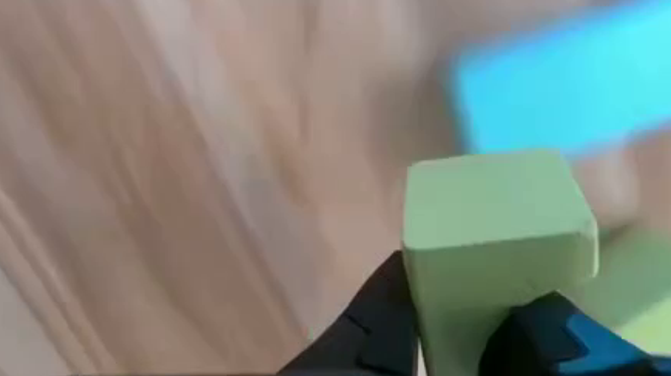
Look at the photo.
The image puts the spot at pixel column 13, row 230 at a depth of 13.5 cm.
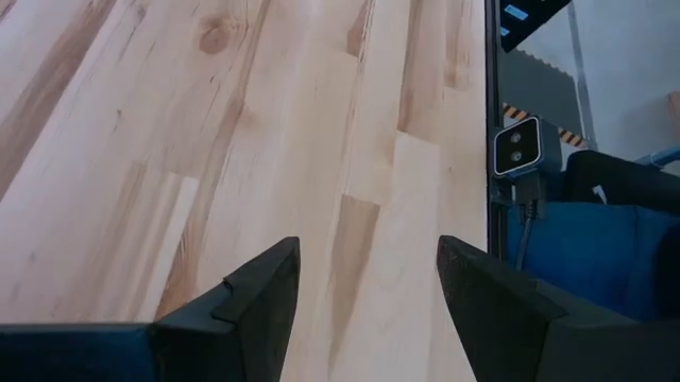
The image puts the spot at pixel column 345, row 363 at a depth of 21.5 cm.
